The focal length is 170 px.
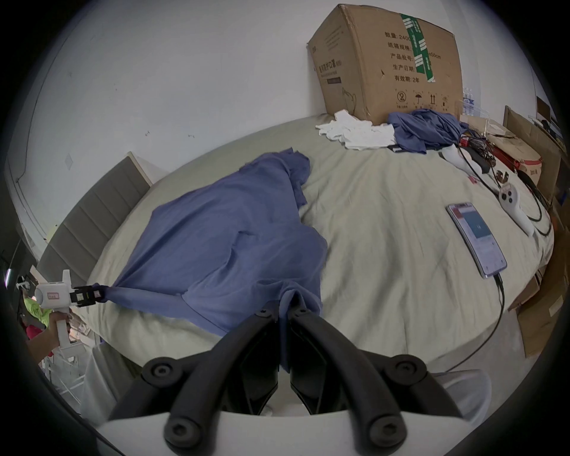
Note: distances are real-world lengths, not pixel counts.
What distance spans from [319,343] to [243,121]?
118.5cm

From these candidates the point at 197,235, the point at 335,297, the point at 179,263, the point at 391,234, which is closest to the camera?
the point at 335,297

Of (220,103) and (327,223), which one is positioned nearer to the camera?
(327,223)

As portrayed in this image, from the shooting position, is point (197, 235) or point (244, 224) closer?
point (244, 224)

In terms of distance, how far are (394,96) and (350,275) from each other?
592mm

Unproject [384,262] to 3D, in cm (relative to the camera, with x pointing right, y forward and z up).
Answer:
(12.9, 19.4, -4.5)

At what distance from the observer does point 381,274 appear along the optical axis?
0.605 ft

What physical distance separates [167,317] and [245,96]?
1144 millimetres

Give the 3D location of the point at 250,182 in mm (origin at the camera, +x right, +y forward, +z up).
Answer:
(-85, 395, 113)

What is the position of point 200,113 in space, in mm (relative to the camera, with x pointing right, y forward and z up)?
(-561, 858, 762)

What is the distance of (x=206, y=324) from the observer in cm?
18.9

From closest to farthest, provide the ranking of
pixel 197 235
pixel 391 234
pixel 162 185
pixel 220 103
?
1. pixel 391 234
2. pixel 197 235
3. pixel 220 103
4. pixel 162 185

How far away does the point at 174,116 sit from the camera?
0.832 metres

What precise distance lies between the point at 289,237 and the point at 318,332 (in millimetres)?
183

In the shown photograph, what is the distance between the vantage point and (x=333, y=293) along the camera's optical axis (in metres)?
0.190

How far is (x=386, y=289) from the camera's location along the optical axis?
0.557 feet

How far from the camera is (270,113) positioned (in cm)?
91.7

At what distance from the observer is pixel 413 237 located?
0.658 ft

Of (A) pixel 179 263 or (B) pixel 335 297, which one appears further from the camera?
(A) pixel 179 263

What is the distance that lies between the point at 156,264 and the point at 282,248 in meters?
0.315

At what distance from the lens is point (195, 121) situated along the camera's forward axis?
0.892 metres

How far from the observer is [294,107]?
2.928ft

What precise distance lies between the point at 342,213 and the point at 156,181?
1560 millimetres
